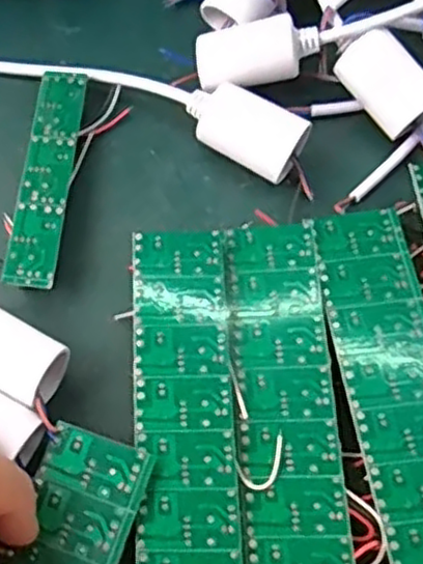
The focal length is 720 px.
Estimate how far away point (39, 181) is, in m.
0.307
